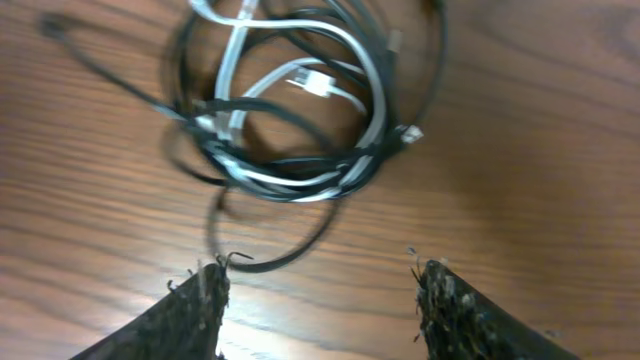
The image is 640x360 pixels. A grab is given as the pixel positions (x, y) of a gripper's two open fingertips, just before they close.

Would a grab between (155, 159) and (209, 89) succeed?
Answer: No

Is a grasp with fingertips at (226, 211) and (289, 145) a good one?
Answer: Yes

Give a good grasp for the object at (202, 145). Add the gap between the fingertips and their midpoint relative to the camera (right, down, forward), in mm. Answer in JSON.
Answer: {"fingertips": [[272, 220], [291, 145]], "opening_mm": 50, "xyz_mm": [-22, 3, 208]}

